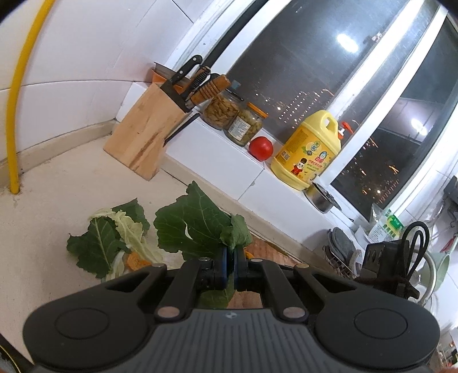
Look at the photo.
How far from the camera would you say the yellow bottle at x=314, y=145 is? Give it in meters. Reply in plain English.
The range from the camera to the yellow bottle at x=314, y=145 is 0.514 meters.
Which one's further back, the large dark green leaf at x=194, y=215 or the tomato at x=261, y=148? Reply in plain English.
Seen from the camera, of the large dark green leaf at x=194, y=215 and the tomato at x=261, y=148 the further one is the tomato.
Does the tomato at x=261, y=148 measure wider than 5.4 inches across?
no
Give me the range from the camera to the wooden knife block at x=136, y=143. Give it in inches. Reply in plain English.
The depth of the wooden knife block at x=136, y=143 is 17.7 inches.
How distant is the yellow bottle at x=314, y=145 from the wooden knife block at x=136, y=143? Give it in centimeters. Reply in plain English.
The wooden knife block at x=136, y=143 and the yellow bottle at x=314, y=145 sit about 43.9 centimeters from each other.
